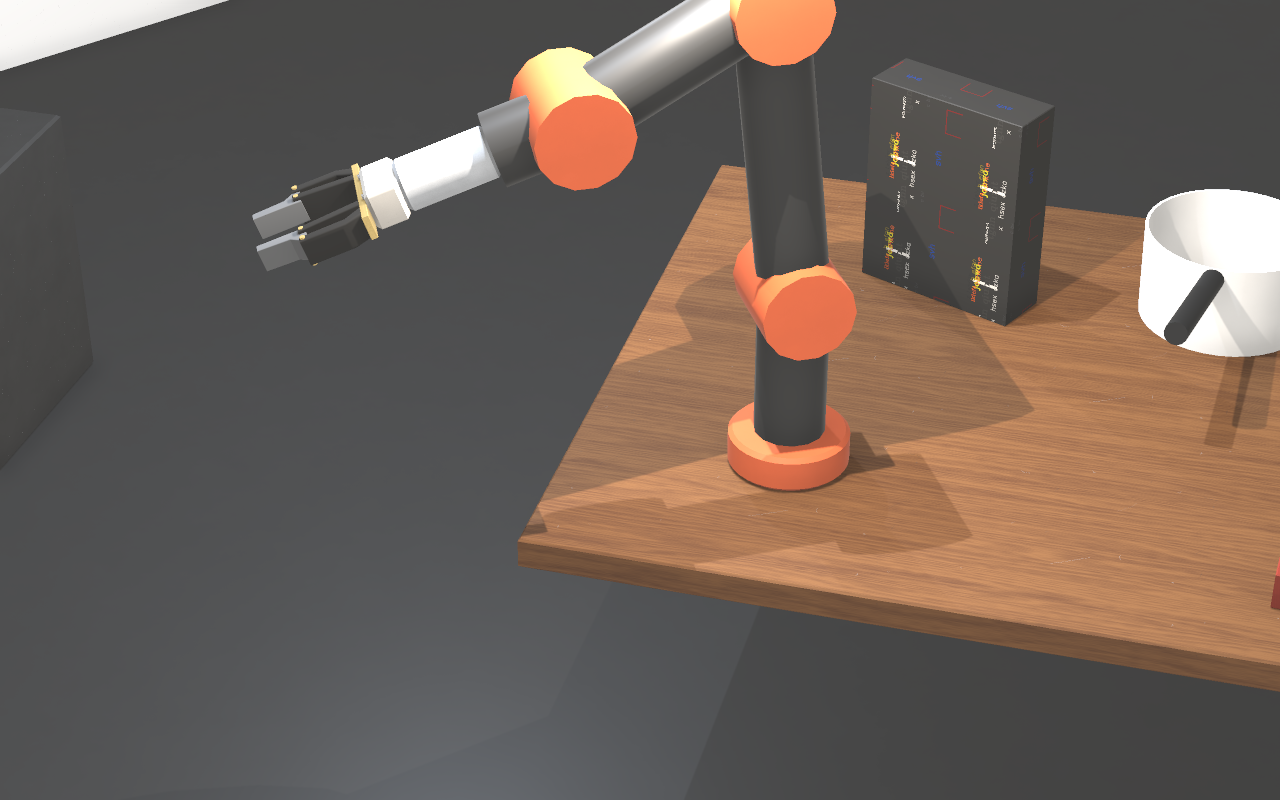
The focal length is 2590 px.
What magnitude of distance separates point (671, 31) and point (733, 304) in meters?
0.563

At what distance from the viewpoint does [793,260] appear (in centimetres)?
221.4

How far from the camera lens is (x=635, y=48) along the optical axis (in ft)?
6.817

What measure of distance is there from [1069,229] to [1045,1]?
6.998 feet

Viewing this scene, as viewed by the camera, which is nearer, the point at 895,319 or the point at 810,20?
the point at 810,20

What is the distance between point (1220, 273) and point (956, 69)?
2109mm

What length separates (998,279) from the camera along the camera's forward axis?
8.337ft

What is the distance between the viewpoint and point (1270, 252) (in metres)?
2.612

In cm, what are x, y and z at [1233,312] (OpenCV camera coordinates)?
(57.0, -8.4, 248.6)

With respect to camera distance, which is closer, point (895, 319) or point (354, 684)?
point (895, 319)

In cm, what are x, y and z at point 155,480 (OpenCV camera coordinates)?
(-64.6, 10.7, 345.1)

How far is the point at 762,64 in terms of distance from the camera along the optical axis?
2.111m

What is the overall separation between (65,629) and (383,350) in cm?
73.7

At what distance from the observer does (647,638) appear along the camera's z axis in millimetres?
3162

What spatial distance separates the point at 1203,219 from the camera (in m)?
2.617

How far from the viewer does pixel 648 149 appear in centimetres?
426.6

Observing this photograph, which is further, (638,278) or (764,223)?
(638,278)
